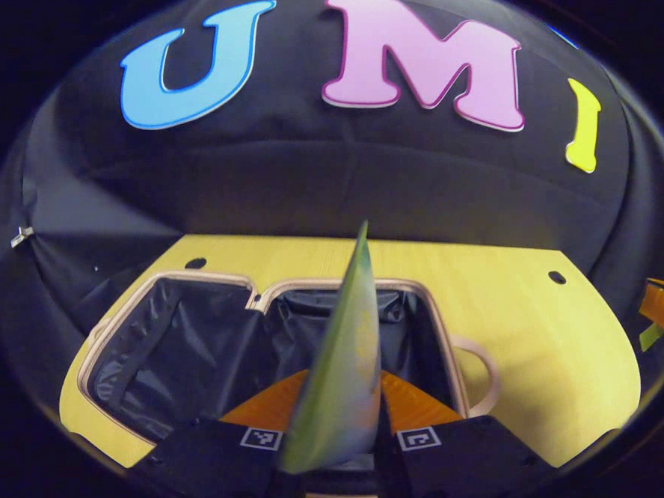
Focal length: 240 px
Kindly provide the distance between the point at (x=499, y=326) and the wooden worktop near (x=537, y=346).
Answer:
roughly 8.8 centimetres
Is the point at (x=499, y=326) set back farther from the camera than the open suitcase near (x=178, y=346)? Reply YES or NO.
Answer:
YES
How far from the open suitcase near (x=178, y=346) is the point at (x=217, y=344)?
Answer:
roughly 6.5 centimetres
For this photo, is the point at (x=217, y=344) or the point at (x=321, y=204) closer to the camera?
Answer:
the point at (x=217, y=344)
Say whether the point at (x=274, y=265) is located less than 30 centimetres from the camera that shot this. Reply YES or NO.
Answer:
NO
